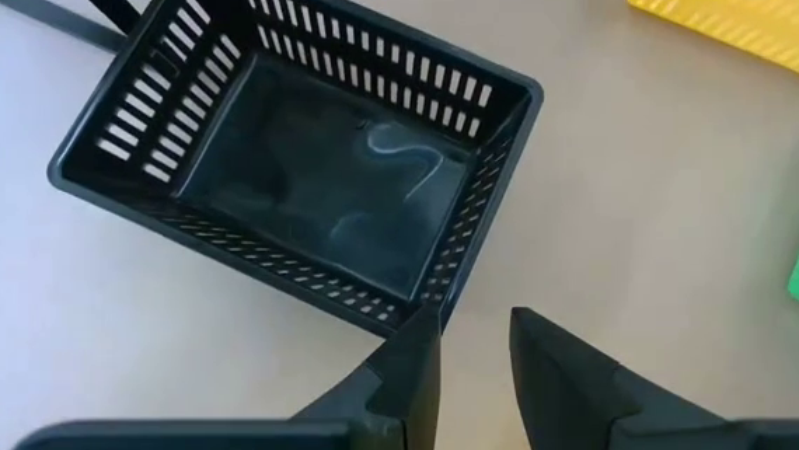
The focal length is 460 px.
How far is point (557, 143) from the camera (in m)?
0.227
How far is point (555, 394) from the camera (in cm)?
7.7
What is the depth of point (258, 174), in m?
0.218
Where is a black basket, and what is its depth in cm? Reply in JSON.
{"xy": [296, 135], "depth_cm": 22.1}
